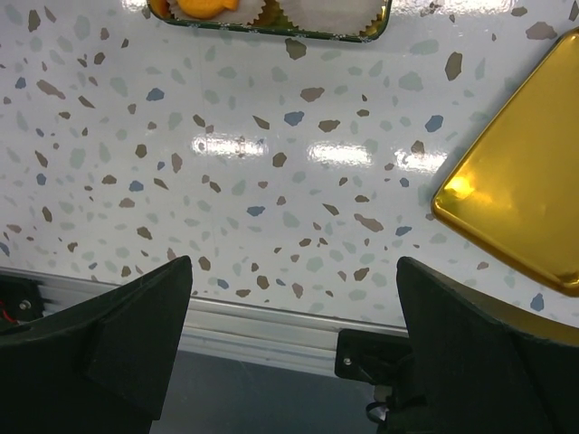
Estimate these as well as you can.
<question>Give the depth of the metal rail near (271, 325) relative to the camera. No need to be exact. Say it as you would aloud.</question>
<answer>Forty-three centimetres</answer>
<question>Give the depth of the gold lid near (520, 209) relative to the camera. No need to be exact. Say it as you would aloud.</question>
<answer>Thirty-one centimetres</answer>
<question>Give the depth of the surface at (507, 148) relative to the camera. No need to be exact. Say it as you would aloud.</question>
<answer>Thirty centimetres</answer>
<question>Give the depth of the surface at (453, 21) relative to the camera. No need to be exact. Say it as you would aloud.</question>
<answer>Twenty-seven centimetres</answer>
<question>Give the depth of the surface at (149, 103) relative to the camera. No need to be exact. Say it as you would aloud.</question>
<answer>Thirty-four centimetres</answer>
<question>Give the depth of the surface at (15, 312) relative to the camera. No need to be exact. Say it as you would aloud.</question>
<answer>Forty-nine centimetres</answer>
